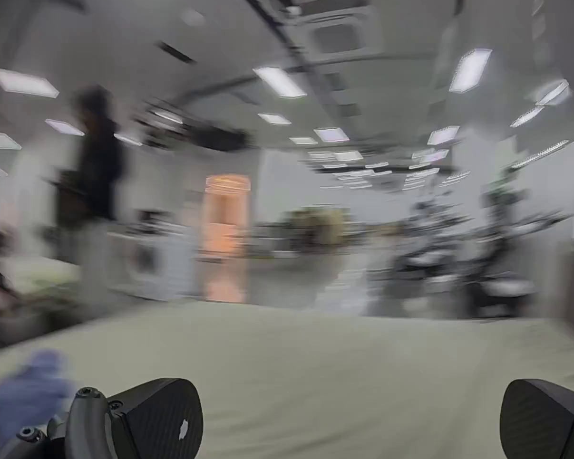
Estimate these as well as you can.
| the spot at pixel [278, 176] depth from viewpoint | 6.91 metres |
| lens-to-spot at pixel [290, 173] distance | 6.94 metres |
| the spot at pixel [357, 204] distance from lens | 6.63 metres |
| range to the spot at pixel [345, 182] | 6.78 metres |
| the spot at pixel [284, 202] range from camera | 6.75 metres |
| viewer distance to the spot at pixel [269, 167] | 7.00 metres |
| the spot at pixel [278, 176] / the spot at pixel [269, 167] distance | 0.38 metres |
